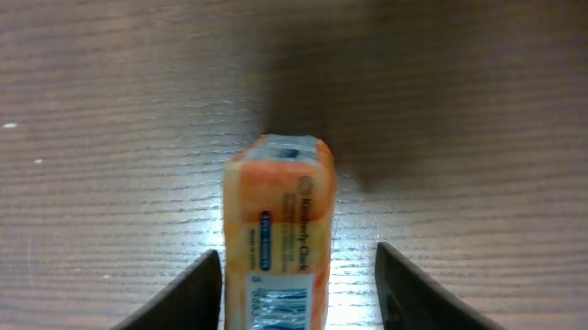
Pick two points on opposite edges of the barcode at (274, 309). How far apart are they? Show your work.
Real span ≈ 1.3 cm
Opposite edges: (252, 309), (305, 309)
Apparent span = 305 − 252 = 53 px
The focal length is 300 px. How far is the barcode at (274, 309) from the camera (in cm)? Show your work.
Depth = focal length × real span ÷ apparent span = 300 × 1.3 ÷ 53 = 7.4 cm
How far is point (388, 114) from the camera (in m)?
0.11
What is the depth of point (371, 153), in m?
0.12
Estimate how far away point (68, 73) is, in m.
0.12
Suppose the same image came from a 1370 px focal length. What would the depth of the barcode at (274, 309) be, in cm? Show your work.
Depth = focal length × real span ÷ apparent span = 1370 × 1.3 ÷ 53 = 33.6 cm
